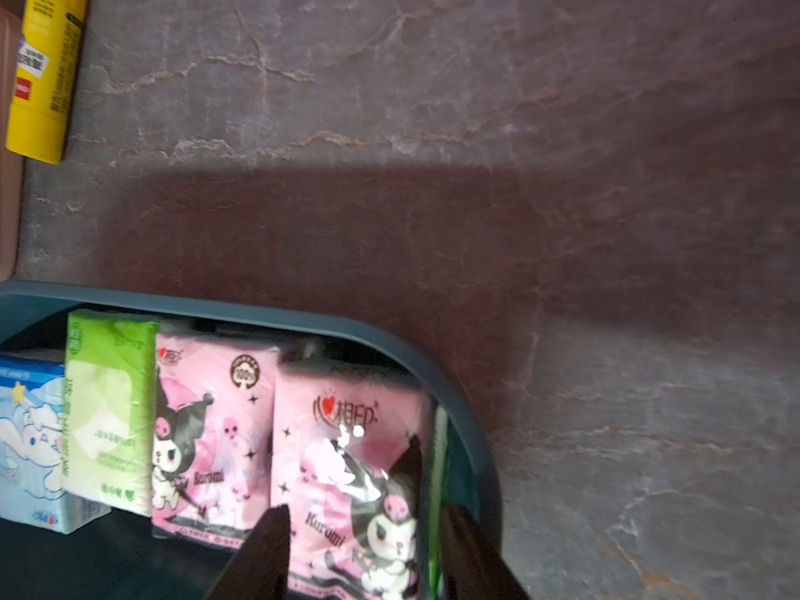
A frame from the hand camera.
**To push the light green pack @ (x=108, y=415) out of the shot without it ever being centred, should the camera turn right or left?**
right

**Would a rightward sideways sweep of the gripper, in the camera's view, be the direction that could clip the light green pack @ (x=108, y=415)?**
no

